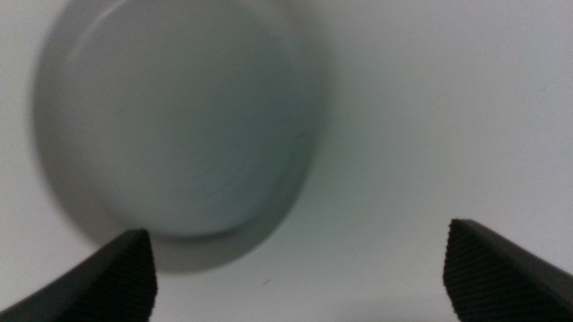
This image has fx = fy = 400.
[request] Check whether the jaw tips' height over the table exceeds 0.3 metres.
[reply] no
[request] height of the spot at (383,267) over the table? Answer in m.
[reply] Its height is 0.000 metres.
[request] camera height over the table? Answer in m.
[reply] It's 0.237 metres up.
